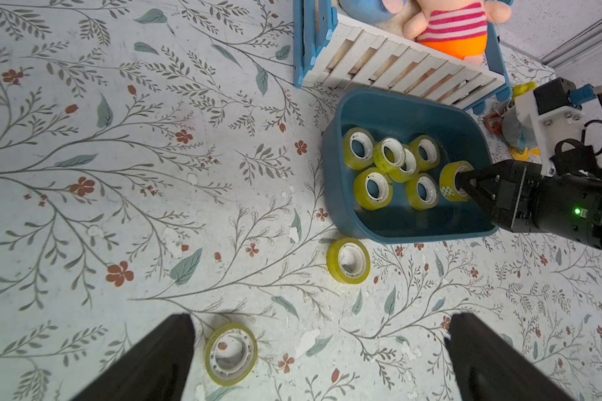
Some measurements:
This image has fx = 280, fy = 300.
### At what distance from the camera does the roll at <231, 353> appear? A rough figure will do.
10 in.

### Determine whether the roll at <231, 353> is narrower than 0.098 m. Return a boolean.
True

